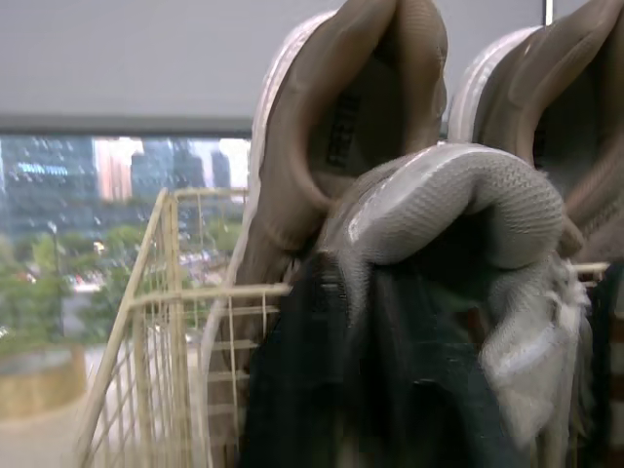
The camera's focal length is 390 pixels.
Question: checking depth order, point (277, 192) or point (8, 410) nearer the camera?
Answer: That's point (277, 192).

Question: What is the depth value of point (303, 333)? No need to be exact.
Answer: Close to 7 centimeters.

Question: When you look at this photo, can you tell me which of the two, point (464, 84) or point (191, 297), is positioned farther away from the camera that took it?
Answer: It would be point (464, 84).

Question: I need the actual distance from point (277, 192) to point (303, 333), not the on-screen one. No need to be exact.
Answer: That's roughly 8 centimeters.

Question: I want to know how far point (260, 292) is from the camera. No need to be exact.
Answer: It's about 14 centimeters away.

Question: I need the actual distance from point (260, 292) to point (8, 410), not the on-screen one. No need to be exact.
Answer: Around 37 centimeters.

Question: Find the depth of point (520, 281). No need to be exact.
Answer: Around 9 centimeters.

